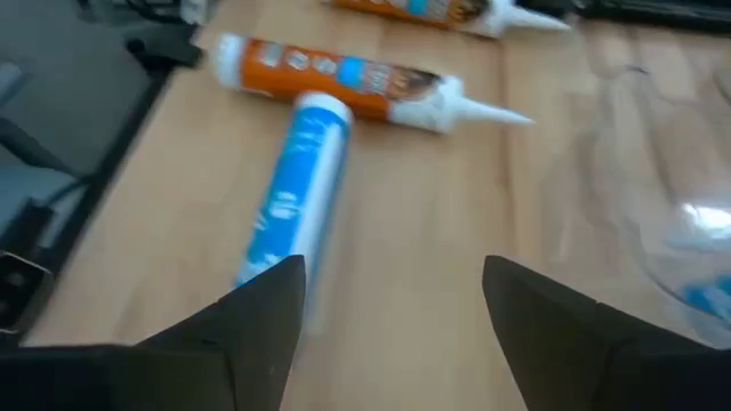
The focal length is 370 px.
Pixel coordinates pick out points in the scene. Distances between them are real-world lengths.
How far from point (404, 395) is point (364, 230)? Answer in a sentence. The estimated distance from point (404, 395) to point (364, 230) is 12.2 cm.
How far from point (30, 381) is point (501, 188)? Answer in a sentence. The estimated distance from point (30, 381) to point (501, 188) is 32.7 cm.
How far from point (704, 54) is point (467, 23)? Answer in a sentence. The estimated distance from point (704, 54) to point (467, 23) is 28.1 cm.
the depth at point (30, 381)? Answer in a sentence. In this image, the depth of point (30, 381) is roughly 3.5 cm.
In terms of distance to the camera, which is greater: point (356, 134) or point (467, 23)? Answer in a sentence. Ranking point (356, 134) and point (467, 23) by depth, the farther comes out as point (467, 23).
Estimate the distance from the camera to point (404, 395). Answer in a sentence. By my estimate, point (404, 395) is 24.0 cm from the camera.
